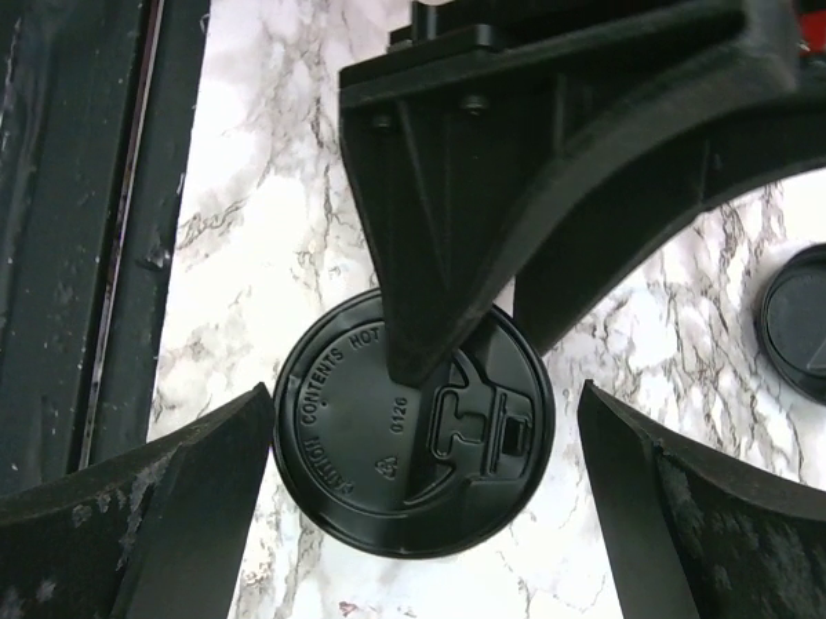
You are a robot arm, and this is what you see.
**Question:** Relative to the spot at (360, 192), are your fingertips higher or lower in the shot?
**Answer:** lower

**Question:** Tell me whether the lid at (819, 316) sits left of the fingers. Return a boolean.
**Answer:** false

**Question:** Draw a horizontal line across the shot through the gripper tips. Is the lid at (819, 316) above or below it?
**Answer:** above

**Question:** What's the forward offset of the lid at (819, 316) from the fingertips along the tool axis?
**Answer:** 11.8 centimeters

